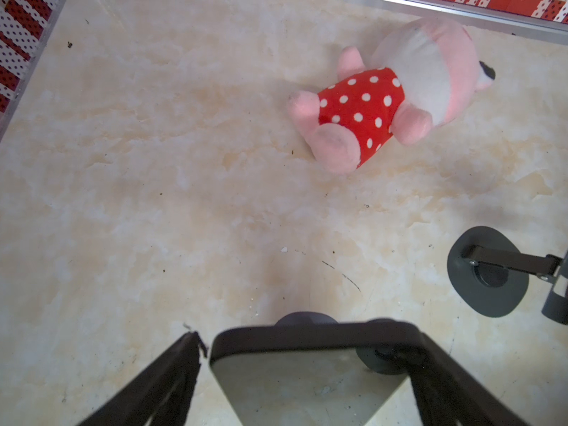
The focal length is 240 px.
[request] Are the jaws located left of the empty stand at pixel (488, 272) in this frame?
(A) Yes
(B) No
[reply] A
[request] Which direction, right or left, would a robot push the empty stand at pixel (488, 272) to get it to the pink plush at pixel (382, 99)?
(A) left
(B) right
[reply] A
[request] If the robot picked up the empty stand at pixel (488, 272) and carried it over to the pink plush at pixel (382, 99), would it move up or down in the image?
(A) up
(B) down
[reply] A
